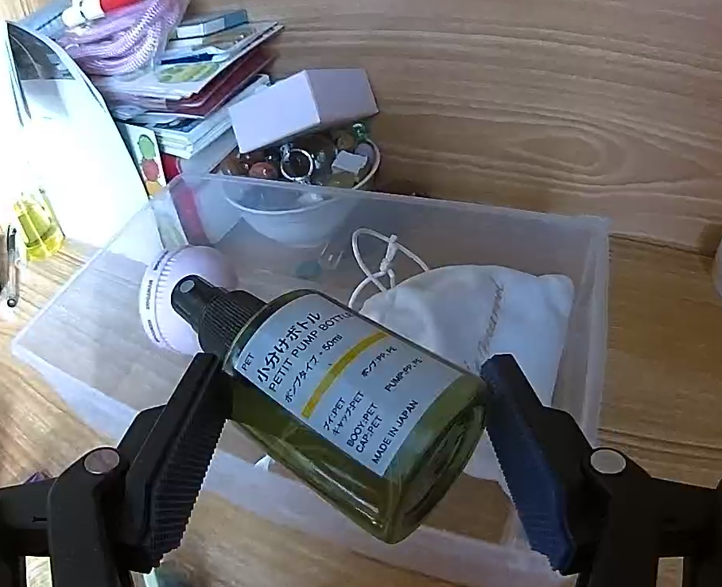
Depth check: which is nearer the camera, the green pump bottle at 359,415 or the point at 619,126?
green pump bottle at 359,415
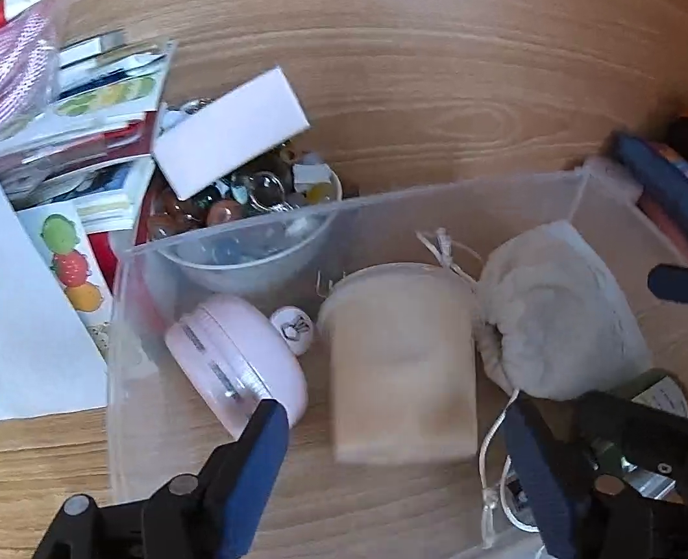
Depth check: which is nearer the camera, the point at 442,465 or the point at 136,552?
point at 136,552
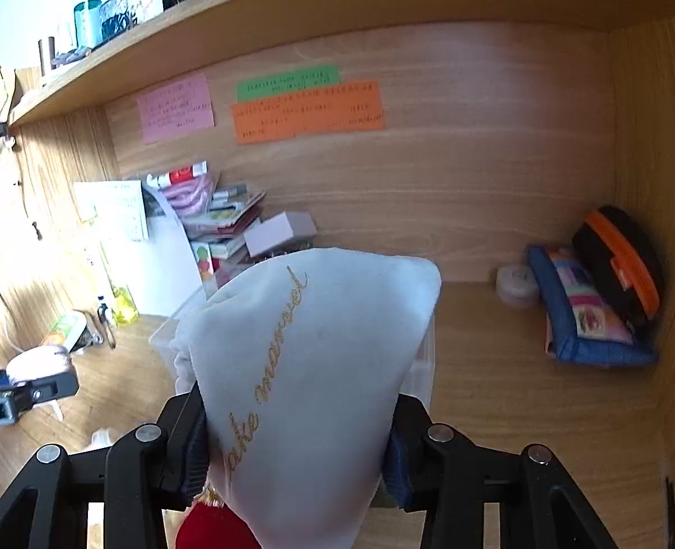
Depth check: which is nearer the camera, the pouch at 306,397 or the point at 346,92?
pouch at 306,397
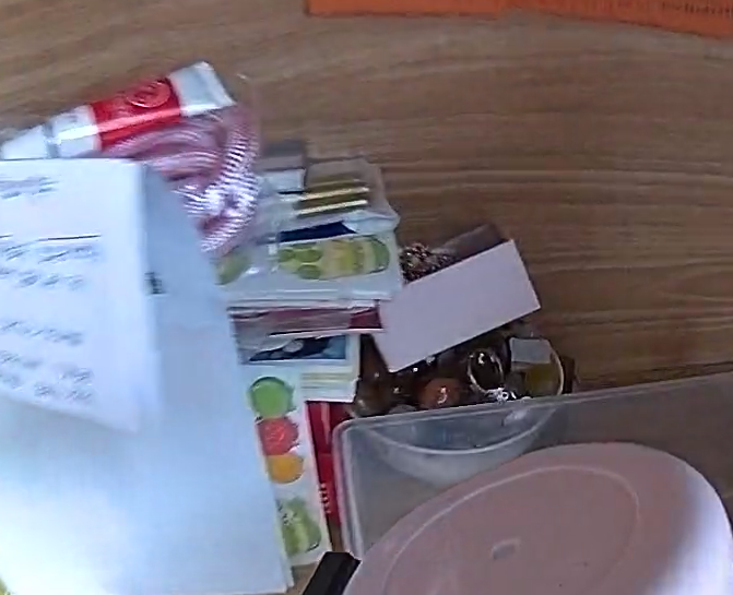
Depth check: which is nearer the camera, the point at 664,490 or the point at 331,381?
point at 664,490
